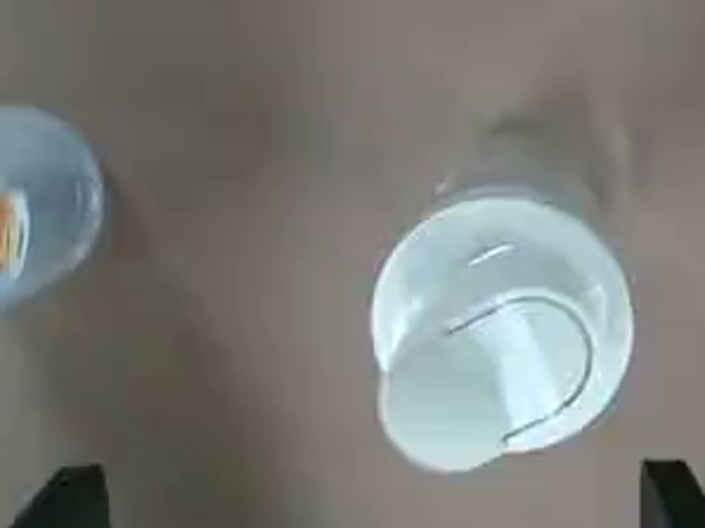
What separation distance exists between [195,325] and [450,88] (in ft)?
0.560

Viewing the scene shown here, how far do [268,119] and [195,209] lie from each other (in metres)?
0.057

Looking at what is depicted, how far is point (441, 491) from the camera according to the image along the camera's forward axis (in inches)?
18.03

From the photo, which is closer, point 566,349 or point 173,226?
point 566,349

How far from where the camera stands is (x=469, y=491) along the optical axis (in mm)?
455

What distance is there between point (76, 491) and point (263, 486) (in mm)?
345

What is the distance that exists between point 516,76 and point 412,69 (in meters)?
0.048

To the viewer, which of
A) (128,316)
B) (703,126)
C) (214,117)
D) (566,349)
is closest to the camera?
(566,349)

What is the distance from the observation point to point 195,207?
450 millimetres

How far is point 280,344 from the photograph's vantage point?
18.00 inches

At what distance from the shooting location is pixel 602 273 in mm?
199

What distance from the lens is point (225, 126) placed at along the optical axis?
43.8 centimetres

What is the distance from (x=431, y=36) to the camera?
0.410 m

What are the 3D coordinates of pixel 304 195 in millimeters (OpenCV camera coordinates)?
(-23, -33, 439)

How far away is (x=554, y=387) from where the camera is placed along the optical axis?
0.577ft

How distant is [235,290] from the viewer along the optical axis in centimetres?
45.5

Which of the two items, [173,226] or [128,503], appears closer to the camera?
[173,226]

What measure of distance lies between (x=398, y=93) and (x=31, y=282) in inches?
7.15

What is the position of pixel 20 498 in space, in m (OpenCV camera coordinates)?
(-0.169, 0.118, 0.503)

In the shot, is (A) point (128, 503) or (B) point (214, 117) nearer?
(B) point (214, 117)

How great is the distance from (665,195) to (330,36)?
0.171 metres

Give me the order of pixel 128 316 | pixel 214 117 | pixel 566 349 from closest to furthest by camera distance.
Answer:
pixel 566 349
pixel 214 117
pixel 128 316

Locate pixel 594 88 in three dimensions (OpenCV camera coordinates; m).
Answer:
(0.110, -0.079, 0.401)
